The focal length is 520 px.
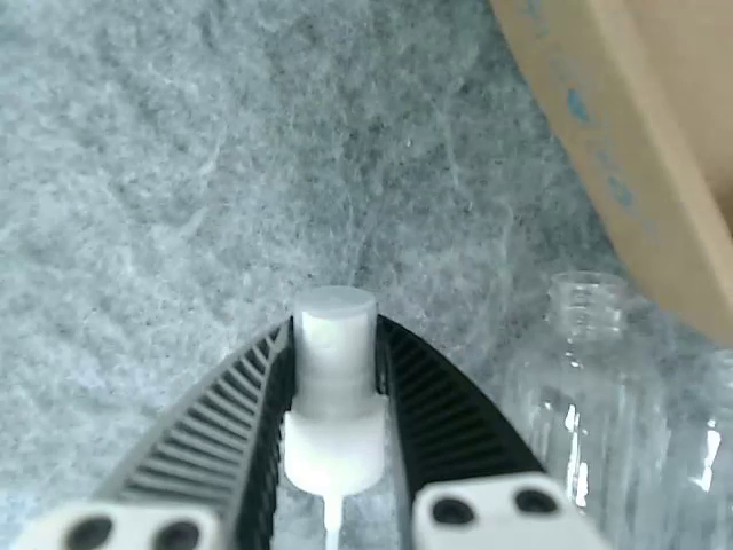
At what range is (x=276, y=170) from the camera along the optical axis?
147 mm

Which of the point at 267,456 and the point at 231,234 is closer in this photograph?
the point at 267,456

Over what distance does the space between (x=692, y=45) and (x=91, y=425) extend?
21.1 cm

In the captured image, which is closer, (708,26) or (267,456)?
(267,456)

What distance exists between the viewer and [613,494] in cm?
17.0

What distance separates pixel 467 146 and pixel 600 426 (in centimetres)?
9.8

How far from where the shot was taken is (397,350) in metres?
0.120

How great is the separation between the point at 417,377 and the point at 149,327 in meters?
0.093

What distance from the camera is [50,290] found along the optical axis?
158mm

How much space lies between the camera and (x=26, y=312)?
0.160 metres

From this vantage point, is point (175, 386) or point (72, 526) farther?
point (175, 386)

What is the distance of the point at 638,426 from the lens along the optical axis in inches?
6.44

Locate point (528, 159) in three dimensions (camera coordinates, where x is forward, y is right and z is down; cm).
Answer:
(14.3, 4.5, -3.3)

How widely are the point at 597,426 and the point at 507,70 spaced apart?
0.111 metres

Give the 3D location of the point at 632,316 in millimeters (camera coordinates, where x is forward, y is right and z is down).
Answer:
(153, 78, 11)

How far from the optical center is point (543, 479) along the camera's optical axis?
8.0cm

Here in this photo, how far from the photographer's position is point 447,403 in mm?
101

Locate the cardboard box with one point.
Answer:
(641, 150)
